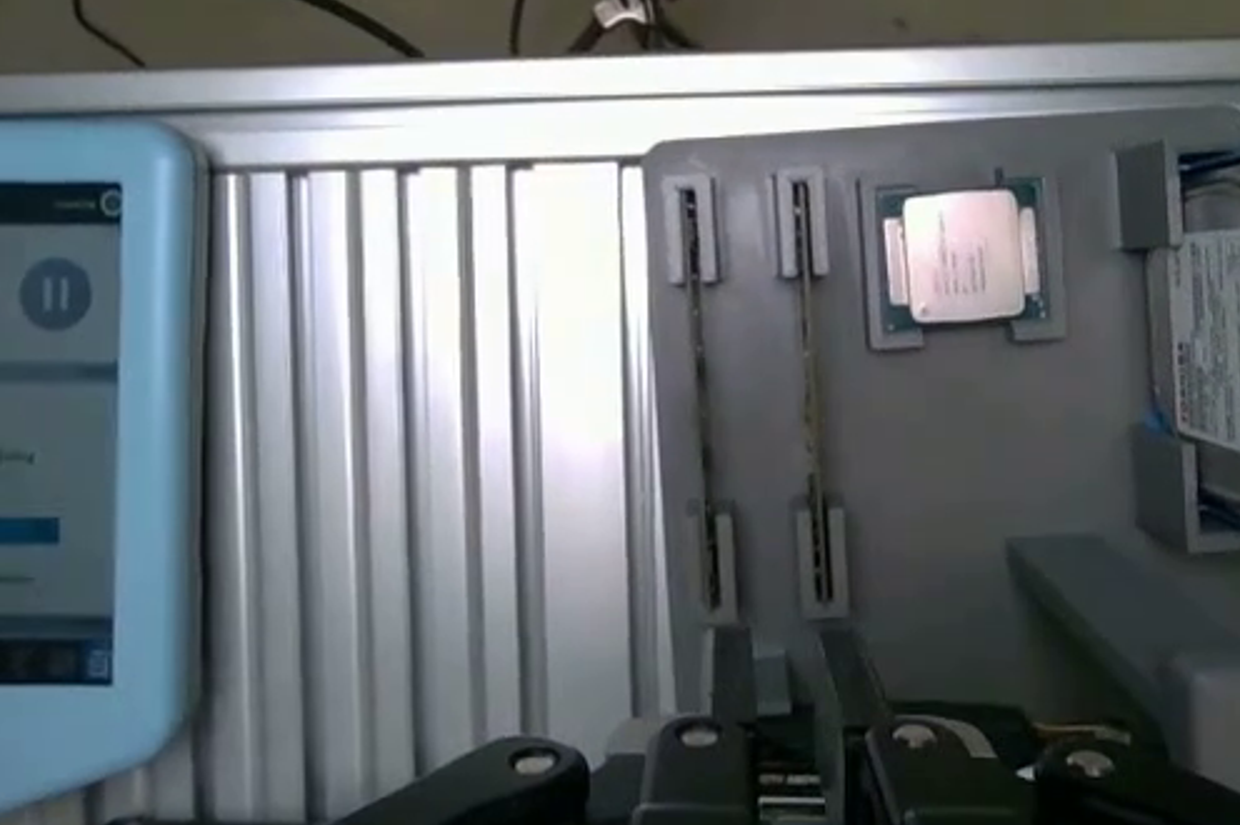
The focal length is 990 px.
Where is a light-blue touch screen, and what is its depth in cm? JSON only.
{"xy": [18, 428], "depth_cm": 32.1}
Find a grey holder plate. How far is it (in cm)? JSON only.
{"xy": [953, 476], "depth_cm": 33.5}
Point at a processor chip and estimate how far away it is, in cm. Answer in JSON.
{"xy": [968, 261], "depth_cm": 32.2}
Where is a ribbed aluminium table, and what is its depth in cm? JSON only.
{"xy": [446, 428], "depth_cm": 34.9}
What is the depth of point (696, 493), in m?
0.329
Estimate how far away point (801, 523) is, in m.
0.322
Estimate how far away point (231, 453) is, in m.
0.349
